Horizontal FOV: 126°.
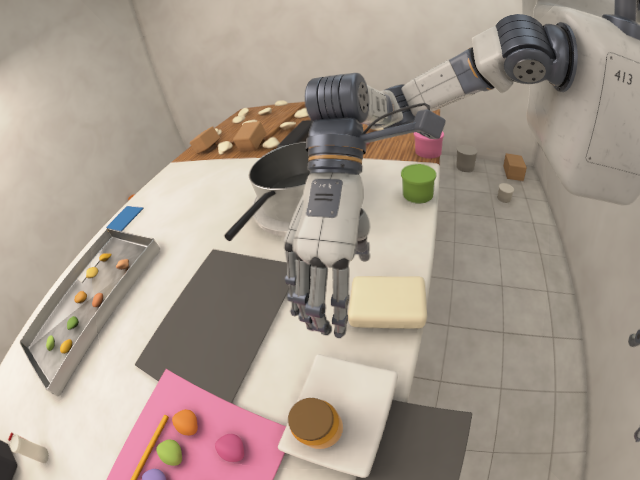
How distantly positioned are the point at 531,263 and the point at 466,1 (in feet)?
6.301

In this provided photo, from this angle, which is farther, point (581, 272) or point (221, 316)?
point (581, 272)

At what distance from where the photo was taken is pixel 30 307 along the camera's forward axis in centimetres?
176.2

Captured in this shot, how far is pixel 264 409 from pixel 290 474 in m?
0.148

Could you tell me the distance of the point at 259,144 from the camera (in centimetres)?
141.9

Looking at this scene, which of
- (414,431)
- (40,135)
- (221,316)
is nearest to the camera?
(414,431)

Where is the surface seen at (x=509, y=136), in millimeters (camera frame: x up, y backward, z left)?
(908, -2077, -1662)

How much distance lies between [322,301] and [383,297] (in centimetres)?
36.0

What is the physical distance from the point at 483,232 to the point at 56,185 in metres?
3.663

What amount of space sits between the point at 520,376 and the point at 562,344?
323 mm

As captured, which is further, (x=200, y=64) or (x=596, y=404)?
(x=200, y=64)

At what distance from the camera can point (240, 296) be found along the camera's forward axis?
738 mm

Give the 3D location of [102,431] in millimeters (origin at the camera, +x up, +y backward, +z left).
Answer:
(-488, -482, 554)

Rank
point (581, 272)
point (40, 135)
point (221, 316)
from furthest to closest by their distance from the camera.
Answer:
point (40, 135), point (581, 272), point (221, 316)

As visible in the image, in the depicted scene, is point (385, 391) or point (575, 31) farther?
point (385, 391)

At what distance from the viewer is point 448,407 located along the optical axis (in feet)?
3.400

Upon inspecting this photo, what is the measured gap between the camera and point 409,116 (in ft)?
1.554

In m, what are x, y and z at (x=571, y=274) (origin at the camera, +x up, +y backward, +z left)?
(-0.210, -1.307, -1.533)

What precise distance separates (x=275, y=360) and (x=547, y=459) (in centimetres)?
126.1

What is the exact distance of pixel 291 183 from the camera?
1.051 metres

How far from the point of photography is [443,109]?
217.4 centimetres

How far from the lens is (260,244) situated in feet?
2.902

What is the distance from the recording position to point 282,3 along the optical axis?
191.8 centimetres
